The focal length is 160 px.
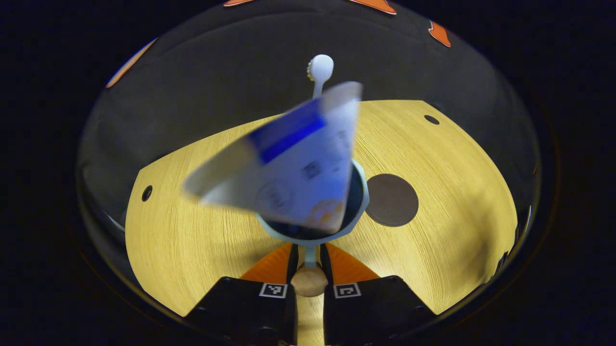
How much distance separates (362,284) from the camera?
0.055 meters

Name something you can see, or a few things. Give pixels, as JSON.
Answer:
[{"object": "pale cup", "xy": [358, 202]}, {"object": "white toothbrush", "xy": [321, 69]}, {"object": "dark round coaster", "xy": [391, 200]}]
